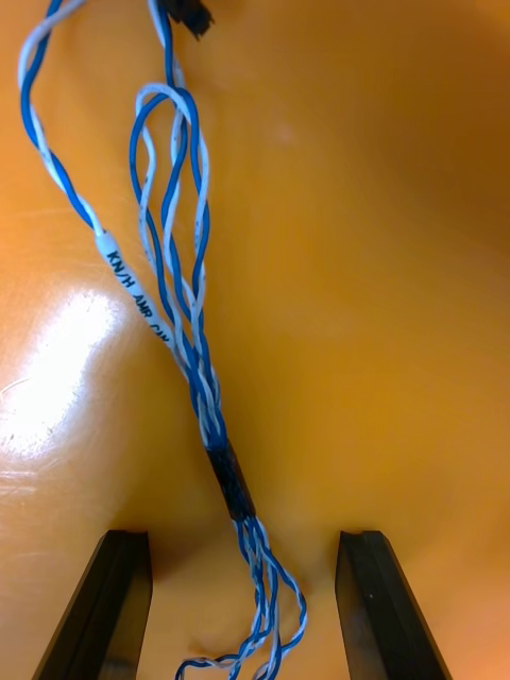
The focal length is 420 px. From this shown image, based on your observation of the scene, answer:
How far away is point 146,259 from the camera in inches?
2.98

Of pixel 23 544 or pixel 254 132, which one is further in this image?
pixel 23 544

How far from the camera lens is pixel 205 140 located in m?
0.069

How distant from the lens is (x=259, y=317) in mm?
81

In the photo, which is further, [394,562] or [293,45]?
[394,562]

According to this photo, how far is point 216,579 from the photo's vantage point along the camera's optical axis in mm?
104

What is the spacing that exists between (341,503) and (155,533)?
0.044 m

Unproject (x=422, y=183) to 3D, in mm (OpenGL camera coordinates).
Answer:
(31, 27, -73)

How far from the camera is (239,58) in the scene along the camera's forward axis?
66 mm

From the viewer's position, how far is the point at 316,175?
72 millimetres

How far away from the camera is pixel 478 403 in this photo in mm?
88

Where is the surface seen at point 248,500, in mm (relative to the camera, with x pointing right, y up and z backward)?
(0, -35, -92)

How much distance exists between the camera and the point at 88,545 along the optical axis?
0.100 meters

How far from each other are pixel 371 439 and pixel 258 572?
0.042 m

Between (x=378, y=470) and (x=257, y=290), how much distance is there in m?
0.050

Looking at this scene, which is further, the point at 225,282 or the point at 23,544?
the point at 23,544

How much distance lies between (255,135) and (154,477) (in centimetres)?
7.2
